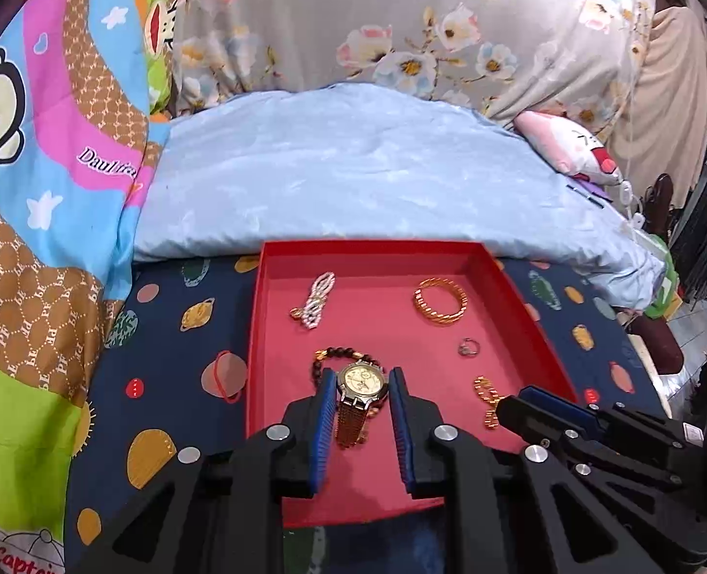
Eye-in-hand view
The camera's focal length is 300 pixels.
Measured from the camera, the pale blue pillow seen at 361,167 is 46 centimeters away.
From the pale blue pillow seen at 361,167 to the pink plush toy seen at 579,148 it is 84 centimeters.
Measured from the camera, the pearl clip seen at 315,298 sits behind the gold watch seen at 361,383 by 16 centimeters.
The direct distance between the shallow red box seen at 370,247 and the gold watch seen at 361,383 works out to 20 centimeters.
In camera coordinates, the shallow red box seen at 370,247 has a depth of 30 centimeters.
The camera depth at the pink plush toy seen at 579,148 is 71 centimeters.
Seen from the camera, point 221,169 lies further off than point 125,453 by about 25 centimeters.
The actual distance between point 480,399 and point 594,168 is close to 101 centimeters.
